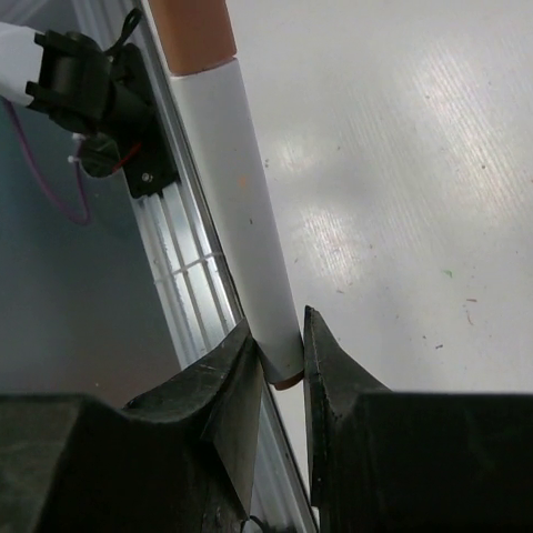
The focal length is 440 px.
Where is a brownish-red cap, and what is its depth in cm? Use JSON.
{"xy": [194, 28], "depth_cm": 7.6}
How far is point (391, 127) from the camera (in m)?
0.435
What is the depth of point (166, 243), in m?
0.530
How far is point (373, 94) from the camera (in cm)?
44.3
